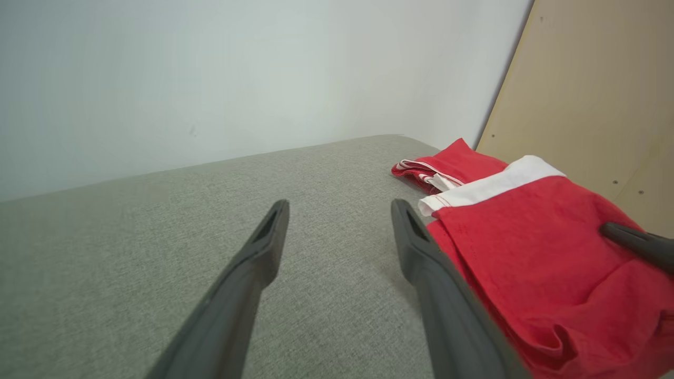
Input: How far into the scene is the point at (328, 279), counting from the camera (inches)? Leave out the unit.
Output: 7.6
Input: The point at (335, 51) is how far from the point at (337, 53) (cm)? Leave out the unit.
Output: 0.8
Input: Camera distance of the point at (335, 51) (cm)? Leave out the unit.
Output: 57.8
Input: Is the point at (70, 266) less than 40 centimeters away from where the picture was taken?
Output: Yes.
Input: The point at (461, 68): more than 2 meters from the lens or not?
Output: No.
